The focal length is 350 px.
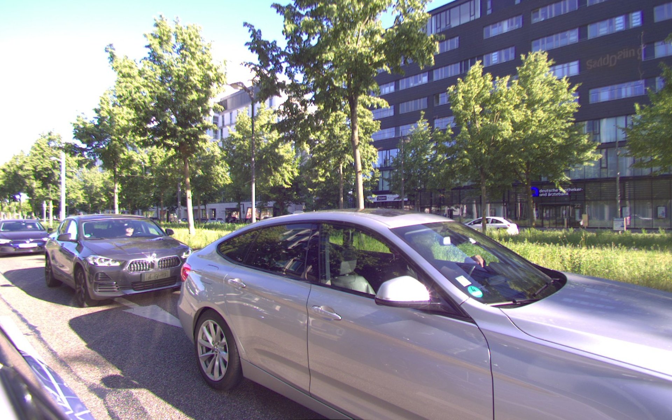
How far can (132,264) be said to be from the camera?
5.67 m

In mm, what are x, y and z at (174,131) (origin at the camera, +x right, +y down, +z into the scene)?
(-6986, -3348, 15606)

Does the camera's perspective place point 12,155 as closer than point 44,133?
No

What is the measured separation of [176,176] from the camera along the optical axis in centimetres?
3744

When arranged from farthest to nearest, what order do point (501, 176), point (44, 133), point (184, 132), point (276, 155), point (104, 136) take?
point (44, 133), point (276, 155), point (501, 176), point (104, 136), point (184, 132)

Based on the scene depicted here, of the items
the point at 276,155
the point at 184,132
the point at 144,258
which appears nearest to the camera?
the point at 144,258

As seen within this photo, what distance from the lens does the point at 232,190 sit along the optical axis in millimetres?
51058

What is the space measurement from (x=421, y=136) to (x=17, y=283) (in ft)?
103

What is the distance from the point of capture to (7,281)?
27.5 feet

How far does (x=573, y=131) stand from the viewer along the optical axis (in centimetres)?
2487

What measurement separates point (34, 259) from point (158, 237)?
9.66 m

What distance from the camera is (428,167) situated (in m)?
31.6

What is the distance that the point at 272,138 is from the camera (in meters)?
31.9

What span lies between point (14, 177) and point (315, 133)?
4846 cm

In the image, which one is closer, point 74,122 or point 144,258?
point 144,258

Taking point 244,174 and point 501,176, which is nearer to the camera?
point 501,176

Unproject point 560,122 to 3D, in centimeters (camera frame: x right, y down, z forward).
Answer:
(1647, -603, 2498)

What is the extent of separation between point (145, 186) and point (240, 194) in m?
12.3

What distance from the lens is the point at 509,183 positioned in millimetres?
26427

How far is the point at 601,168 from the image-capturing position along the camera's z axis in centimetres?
3530

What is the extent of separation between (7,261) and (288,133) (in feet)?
35.5

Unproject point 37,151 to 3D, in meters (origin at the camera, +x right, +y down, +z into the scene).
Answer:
(-29.50, -5.64, 35.15)

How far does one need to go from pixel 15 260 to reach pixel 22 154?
40.8 metres
